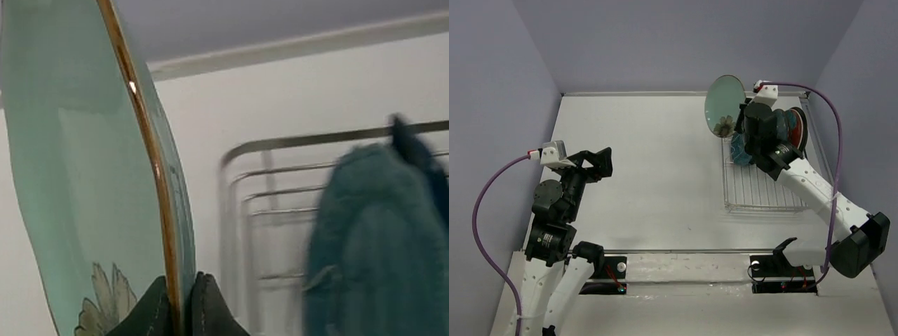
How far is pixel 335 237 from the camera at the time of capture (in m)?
0.38

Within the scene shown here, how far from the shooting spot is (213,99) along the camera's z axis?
569mm

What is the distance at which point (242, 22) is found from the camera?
0.59 metres

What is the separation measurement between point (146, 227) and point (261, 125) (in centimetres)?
37.3

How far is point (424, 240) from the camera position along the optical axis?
0.942 feet

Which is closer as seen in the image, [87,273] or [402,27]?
[87,273]

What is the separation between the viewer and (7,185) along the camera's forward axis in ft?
1.79

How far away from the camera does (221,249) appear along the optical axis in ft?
1.54

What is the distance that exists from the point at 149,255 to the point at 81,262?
56mm

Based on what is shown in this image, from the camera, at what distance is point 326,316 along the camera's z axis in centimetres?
36.0

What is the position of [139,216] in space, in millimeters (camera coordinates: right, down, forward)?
(-31, 18, 183)

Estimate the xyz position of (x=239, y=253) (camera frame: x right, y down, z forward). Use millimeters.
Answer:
(13, 80, 465)

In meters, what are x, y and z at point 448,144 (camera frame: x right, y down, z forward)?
(0.215, -0.022, 0.495)

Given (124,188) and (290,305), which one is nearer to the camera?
(124,188)

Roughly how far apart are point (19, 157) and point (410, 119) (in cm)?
40.0

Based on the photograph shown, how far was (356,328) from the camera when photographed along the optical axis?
332mm

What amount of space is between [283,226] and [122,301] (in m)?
0.29

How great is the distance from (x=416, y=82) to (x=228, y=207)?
0.781 feet

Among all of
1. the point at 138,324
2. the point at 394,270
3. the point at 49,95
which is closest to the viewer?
the point at 138,324

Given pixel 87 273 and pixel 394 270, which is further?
pixel 394 270

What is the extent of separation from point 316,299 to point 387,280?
0.07m

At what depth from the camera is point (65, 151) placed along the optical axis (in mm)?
213

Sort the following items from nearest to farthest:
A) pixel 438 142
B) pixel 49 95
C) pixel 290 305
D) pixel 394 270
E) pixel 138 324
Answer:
1. pixel 138 324
2. pixel 49 95
3. pixel 394 270
4. pixel 290 305
5. pixel 438 142
